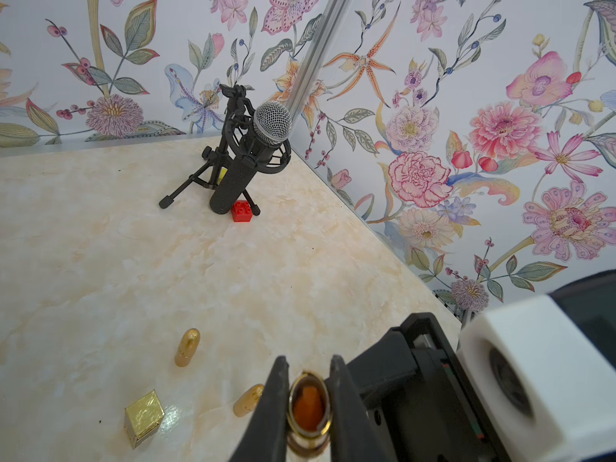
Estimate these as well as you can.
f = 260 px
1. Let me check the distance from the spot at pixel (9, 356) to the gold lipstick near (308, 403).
0.345m
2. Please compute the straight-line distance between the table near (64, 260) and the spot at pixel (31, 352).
0.103m
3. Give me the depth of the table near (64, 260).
0.327m
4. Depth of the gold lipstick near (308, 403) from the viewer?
0.082m
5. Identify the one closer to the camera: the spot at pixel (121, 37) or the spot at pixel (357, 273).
The spot at pixel (121, 37)
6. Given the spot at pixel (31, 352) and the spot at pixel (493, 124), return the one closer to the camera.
The spot at pixel (31, 352)
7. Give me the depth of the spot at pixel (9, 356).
0.257m
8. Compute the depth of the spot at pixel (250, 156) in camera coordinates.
0.343m
